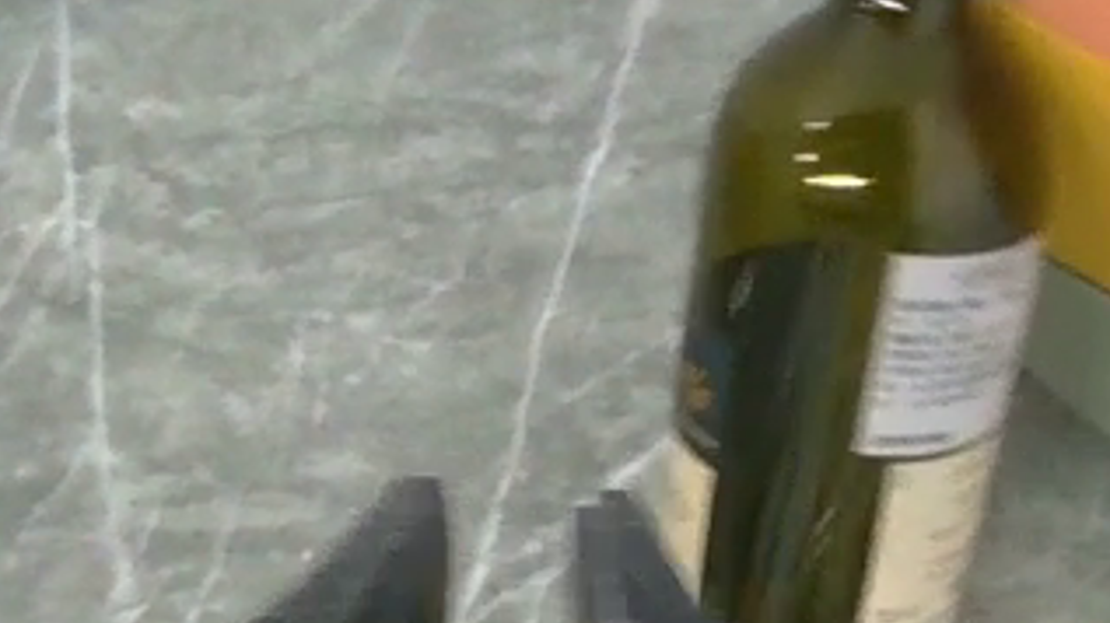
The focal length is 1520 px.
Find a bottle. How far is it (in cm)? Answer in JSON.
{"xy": [866, 250], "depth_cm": 29.5}
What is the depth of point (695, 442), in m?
0.331
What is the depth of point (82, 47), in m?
0.531
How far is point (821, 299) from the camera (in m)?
0.300
